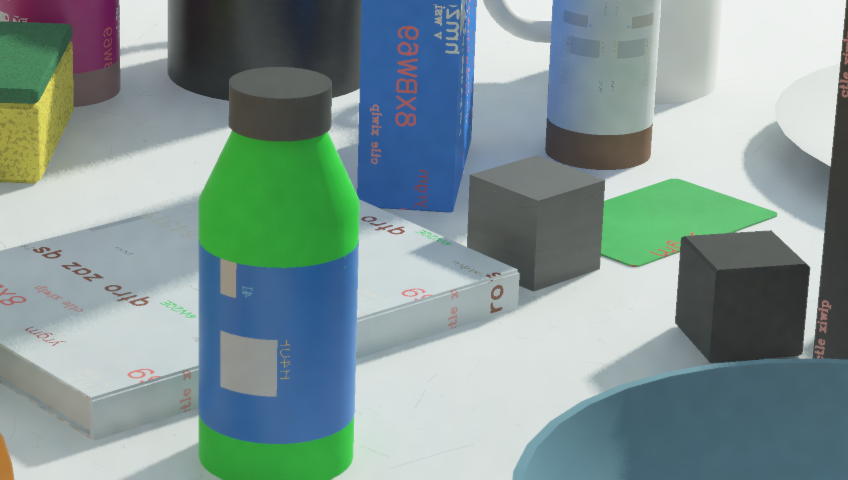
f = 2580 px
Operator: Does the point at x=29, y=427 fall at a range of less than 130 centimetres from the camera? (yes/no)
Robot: yes
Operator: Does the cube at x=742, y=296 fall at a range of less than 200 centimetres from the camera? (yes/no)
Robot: yes
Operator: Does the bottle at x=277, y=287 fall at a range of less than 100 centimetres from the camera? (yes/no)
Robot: yes
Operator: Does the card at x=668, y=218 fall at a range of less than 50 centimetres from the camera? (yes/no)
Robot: no
